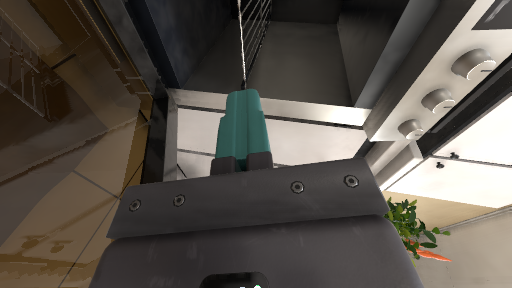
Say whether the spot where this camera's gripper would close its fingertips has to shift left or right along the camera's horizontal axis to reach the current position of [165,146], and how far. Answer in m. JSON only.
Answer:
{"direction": "left", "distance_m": 0.187}

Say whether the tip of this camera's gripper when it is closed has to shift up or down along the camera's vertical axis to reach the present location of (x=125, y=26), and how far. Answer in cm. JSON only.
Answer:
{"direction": "up", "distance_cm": 20.6}

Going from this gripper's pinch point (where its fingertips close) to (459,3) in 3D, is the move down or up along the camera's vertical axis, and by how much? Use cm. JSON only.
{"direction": "up", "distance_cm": 17.5}

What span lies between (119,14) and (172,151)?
0.279 m

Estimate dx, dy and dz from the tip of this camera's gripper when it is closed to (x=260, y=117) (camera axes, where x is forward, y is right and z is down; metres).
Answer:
(-0.033, 0.008, 0.009)

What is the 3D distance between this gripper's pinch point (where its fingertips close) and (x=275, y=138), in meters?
0.531

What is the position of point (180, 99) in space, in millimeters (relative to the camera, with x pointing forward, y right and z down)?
(556, -231, -136)

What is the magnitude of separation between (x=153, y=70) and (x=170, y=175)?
0.252 m

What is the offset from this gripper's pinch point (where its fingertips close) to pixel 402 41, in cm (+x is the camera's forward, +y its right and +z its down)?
(20.3, 27.4, -16.5)

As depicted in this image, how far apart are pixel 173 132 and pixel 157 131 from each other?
53 millimetres

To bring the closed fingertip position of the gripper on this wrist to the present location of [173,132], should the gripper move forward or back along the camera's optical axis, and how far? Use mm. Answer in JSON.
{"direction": "forward", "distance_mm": 335}

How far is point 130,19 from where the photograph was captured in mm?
348

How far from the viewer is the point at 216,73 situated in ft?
1.876

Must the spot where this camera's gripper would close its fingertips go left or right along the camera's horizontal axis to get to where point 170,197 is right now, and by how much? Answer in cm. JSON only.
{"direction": "left", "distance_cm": 2.6}

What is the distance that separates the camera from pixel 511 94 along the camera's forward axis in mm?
675

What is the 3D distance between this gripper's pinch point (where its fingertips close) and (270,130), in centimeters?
50.1

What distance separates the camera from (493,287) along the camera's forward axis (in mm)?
1823

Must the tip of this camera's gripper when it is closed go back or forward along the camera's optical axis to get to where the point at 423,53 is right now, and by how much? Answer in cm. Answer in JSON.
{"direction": "forward", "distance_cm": 18.3}

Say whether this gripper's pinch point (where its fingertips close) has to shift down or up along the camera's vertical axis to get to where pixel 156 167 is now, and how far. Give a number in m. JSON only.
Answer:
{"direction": "down", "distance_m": 0.069}

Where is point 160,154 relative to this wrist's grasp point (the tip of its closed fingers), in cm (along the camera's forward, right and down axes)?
(24.4, -19.0, 4.4)
